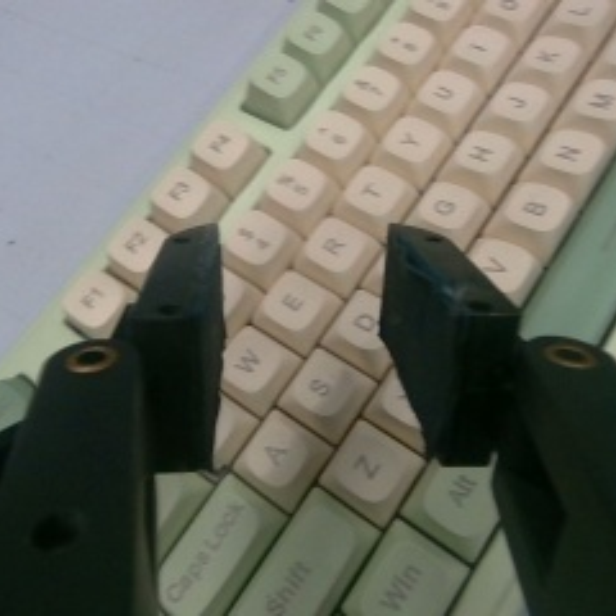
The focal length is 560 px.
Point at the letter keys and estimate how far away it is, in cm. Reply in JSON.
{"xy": [334, 242], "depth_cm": 14.6}
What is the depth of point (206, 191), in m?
0.156
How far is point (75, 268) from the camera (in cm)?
20.6
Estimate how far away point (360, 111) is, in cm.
15.9
